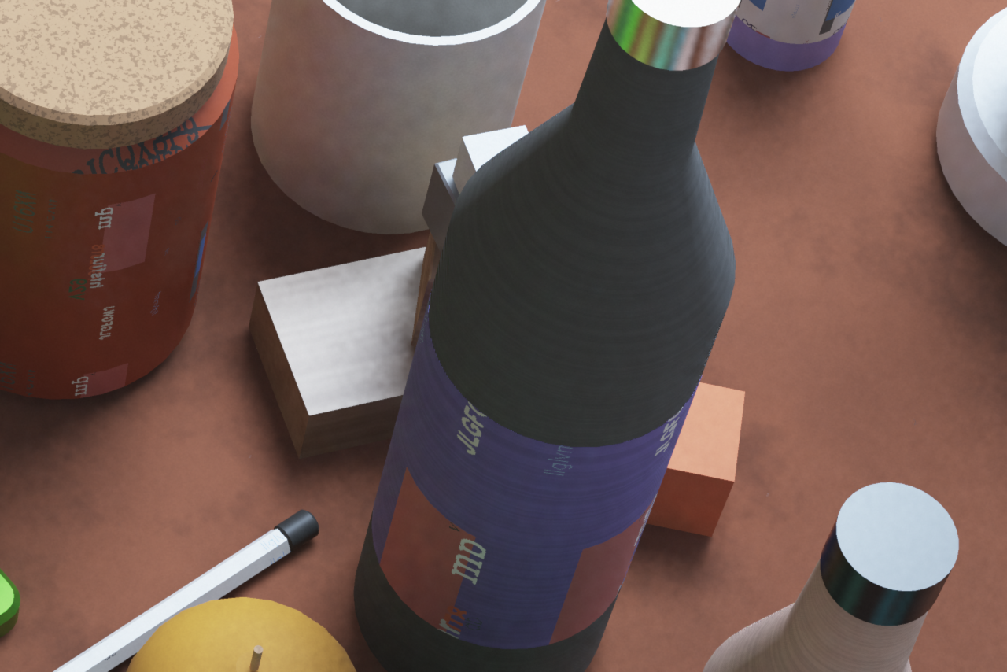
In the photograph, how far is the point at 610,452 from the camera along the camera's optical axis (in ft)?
3.437

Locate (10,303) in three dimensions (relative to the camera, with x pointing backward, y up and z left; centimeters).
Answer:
(-115.4, 0.9, 14.3)

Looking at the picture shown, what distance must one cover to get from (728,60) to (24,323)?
27.9 centimetres

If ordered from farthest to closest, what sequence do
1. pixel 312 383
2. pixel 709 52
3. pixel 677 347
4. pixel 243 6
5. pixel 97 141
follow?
pixel 243 6, pixel 312 383, pixel 97 141, pixel 677 347, pixel 709 52

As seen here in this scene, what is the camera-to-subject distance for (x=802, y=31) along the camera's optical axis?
1.300m

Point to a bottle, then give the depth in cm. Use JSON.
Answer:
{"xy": [555, 366], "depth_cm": 101.3}

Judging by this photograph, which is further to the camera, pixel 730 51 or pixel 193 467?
pixel 730 51

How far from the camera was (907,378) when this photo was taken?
125.7 cm

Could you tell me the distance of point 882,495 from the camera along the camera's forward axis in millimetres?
952

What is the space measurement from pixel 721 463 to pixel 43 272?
0.211 m

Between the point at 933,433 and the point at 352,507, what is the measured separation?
0.619 feet

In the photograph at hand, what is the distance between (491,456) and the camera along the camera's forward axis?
1.055 m

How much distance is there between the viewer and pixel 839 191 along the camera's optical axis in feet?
4.245

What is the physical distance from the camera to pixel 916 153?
51.50 inches

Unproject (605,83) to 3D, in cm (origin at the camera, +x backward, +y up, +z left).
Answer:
(-96.0, 6.1, -2.5)

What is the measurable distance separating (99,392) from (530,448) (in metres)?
0.199

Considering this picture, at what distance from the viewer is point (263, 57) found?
123.9 cm
